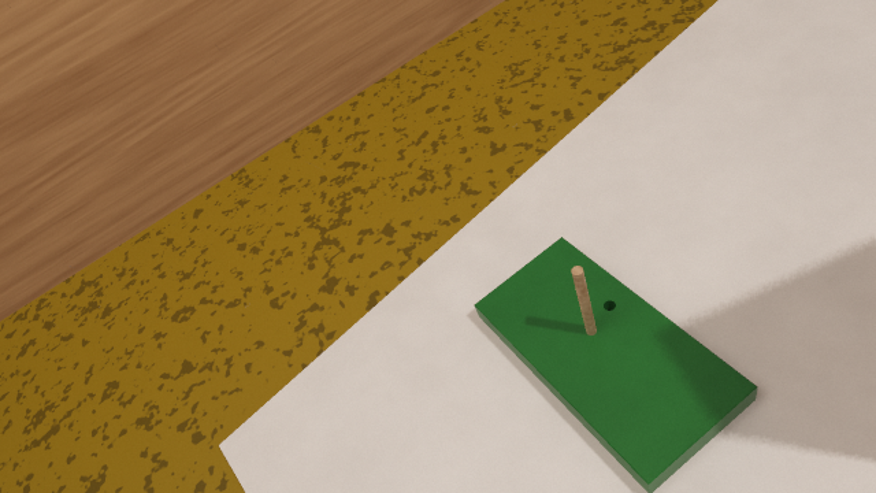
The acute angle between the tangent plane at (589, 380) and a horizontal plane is 0 degrees.
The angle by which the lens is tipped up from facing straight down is 44 degrees.
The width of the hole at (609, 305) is 0.2 inches.
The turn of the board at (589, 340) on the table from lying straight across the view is 56 degrees.
